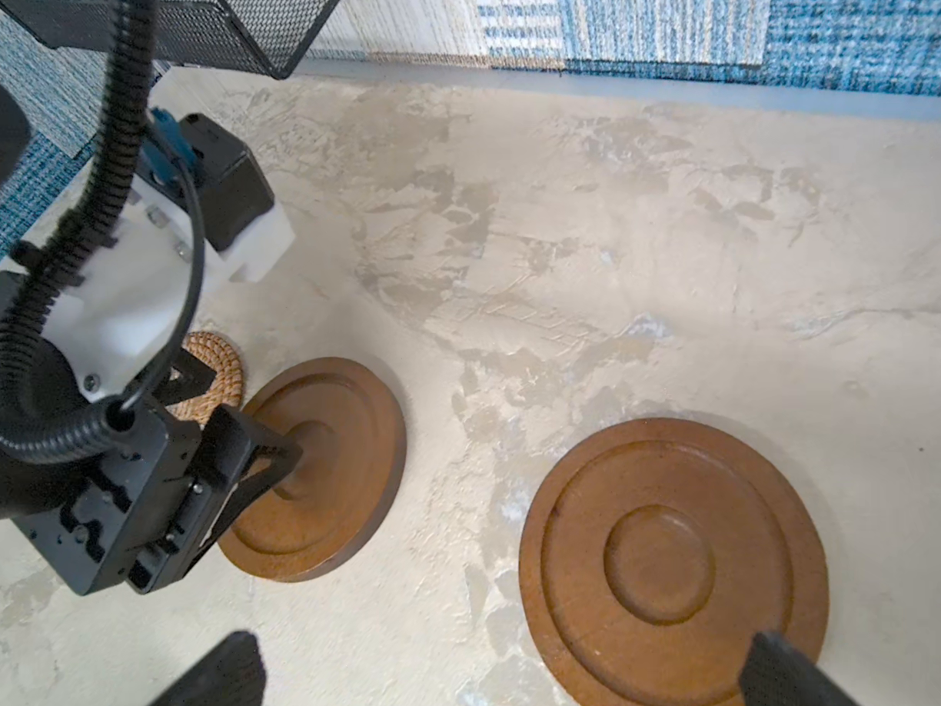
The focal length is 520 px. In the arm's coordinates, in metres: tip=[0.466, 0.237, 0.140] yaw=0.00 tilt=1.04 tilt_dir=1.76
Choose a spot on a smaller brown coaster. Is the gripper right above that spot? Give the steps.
Smaller brown coaster: pixel (329, 405)
Spot straight below the gripper: (589, 687)
Gap right in the picture ≈ -0.127 m
Gap up in the picture ≈ 0.124 m
Picture right, in the arm's axes = (cos(yaw), sin(yaw)) = (cos(0.00), sin(0.00)) = (1.000, 0.000)
Picture up, in the arm's axes = (-sin(yaw), cos(yaw)) = (0.000, 1.000)
Move = gap right × picture right + gap up × picture up = -0.127 × (1.000, 0.000) + 0.124 × (0.000, 1.000) = (-0.127, 0.124) m
Target = tip + move = (0.466, 0.237) + (-0.127, 0.124) = (0.339, 0.361) m
Length of the move = √((-0.127)² + 0.124²) = 0.177 m
Lined up (within 0.02 m)? 0.177 ≥ 0.02, so no
